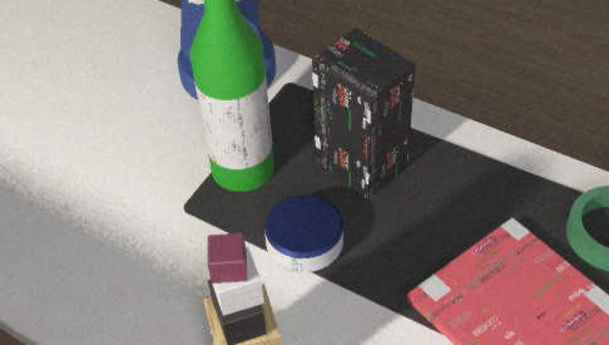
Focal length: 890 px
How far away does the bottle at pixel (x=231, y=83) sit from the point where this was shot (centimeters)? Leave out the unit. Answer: 90.2
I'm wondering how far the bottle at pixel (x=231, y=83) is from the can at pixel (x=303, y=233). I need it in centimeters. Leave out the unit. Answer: 17.9
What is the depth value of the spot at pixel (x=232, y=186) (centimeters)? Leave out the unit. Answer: 102.9
